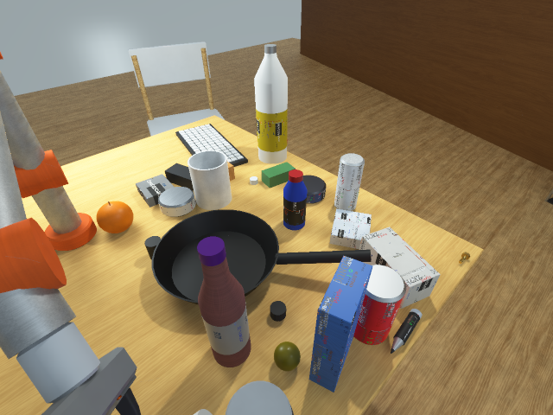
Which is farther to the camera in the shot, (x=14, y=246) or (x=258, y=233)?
(x=258, y=233)

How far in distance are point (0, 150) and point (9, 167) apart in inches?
0.85

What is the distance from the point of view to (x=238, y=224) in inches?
27.01

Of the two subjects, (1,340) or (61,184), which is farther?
(61,184)

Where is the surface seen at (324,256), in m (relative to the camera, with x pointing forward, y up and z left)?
(0.558, -0.088, -0.087)

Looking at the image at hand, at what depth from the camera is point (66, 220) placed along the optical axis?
2.081ft

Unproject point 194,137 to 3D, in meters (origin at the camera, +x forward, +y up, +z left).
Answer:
(1.026, 0.231, 0.271)

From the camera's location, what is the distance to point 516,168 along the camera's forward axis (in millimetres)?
2265

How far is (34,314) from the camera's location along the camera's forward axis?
257 millimetres

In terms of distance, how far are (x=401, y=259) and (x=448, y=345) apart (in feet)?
3.16

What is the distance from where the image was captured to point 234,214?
2.245ft

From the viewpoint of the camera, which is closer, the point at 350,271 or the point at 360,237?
the point at 350,271

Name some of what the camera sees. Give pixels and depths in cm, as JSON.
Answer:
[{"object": "marker", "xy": [406, 329], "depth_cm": 49.0}, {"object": "mug", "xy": [210, 181], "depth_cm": 70.4}, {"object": "bottle", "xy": [223, 305], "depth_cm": 37.5}, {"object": "box", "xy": [402, 262], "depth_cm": 54.1}]

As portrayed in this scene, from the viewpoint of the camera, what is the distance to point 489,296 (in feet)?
4.66

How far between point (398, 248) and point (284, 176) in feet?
1.22

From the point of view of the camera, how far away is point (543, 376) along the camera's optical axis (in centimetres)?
114.8

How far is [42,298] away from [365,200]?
0.68m

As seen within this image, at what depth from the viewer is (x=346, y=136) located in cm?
270.1
